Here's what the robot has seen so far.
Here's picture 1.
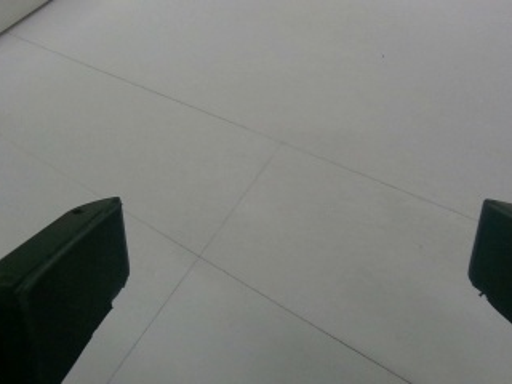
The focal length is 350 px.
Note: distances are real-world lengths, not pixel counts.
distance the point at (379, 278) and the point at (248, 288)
roughly 6.9 cm
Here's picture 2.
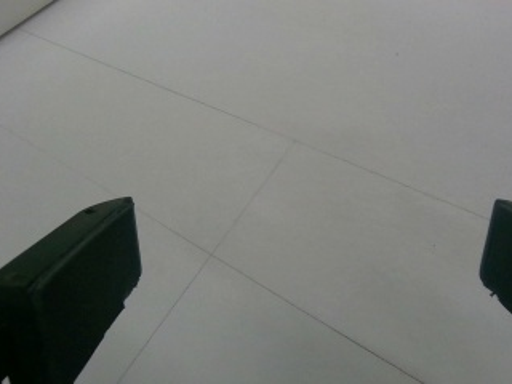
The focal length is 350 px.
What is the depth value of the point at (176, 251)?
It's 20.6 cm away.
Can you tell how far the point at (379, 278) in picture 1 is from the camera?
Its depth is about 17.9 cm.
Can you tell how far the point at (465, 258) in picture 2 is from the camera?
Depth: 17.4 cm.
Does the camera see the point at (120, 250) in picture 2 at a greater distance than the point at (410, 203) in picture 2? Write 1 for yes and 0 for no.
0
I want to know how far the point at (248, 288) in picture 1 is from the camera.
I'd say 18.7 cm.
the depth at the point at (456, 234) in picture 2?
It's about 18.1 cm away.
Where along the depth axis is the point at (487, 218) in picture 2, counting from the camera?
Somewhere near 18.2 cm.
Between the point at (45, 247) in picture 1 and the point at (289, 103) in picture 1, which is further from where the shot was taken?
The more distant is the point at (289, 103) in picture 1.
